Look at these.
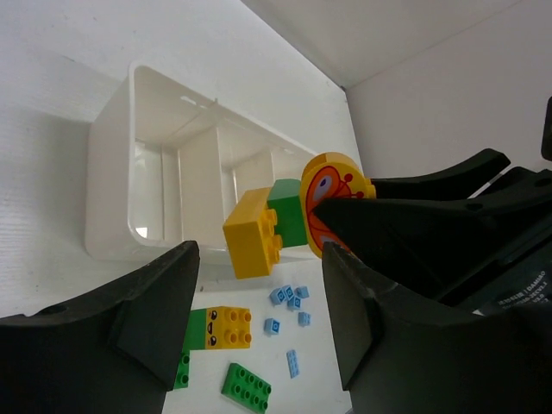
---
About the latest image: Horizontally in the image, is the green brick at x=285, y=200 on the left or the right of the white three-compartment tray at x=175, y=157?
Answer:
right
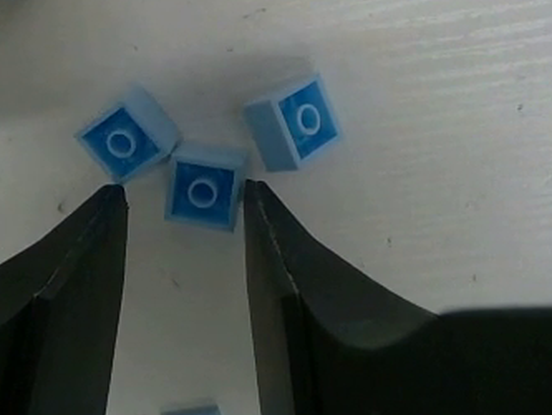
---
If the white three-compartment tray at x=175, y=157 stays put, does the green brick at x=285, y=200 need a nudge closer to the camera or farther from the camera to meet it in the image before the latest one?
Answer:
farther
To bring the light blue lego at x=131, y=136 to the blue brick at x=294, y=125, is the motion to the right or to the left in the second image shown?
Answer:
right
